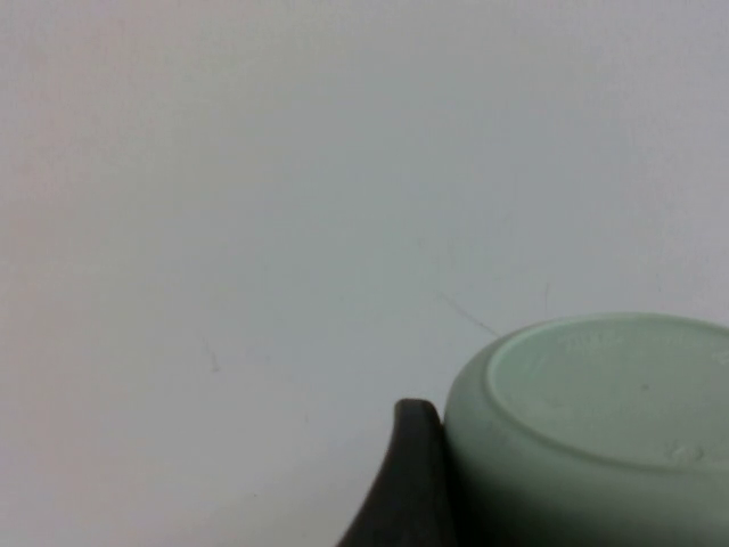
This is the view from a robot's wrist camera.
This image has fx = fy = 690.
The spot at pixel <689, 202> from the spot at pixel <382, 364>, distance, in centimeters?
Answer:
24.0 cm
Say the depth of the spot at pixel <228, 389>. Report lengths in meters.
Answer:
0.449 m
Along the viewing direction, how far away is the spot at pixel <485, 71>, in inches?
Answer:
16.9 in
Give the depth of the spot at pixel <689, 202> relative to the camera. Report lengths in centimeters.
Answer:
48.3 cm
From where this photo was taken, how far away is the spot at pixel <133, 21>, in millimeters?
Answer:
385 mm
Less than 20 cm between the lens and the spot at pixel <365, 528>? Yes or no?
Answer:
yes
